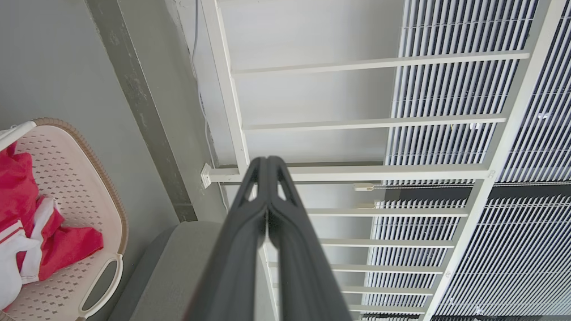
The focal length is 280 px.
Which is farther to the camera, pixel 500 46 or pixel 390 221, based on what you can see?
pixel 390 221

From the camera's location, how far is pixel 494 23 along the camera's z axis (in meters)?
0.708

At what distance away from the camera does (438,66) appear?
0.780 m

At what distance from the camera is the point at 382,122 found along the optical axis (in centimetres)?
86.6

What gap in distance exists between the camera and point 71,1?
0.509 meters

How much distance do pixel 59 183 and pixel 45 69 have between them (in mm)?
221

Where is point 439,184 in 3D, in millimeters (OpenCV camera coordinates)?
(561, 86, 1071)

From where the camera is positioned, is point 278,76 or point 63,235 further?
point 278,76

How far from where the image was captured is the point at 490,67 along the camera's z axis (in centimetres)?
76.8

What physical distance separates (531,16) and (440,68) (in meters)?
0.227

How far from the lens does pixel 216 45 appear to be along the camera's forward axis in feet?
2.390

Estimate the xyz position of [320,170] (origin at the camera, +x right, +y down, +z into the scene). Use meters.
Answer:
(0.122, 0.035, 1.016)

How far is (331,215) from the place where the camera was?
124.3cm

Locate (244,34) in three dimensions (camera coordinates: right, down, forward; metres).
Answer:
(-0.142, -0.440, 0.934)

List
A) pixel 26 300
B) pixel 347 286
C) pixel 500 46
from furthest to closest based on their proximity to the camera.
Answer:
pixel 347 286
pixel 500 46
pixel 26 300

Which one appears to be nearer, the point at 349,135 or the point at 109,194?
the point at 109,194

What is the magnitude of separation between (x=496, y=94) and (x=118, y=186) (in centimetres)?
105.9

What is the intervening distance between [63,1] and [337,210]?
41.62 inches

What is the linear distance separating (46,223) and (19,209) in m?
0.086

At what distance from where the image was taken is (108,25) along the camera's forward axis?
576 mm

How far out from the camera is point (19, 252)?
36.7cm

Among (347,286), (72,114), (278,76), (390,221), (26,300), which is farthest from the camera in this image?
(347,286)

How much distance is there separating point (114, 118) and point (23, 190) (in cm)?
36.0
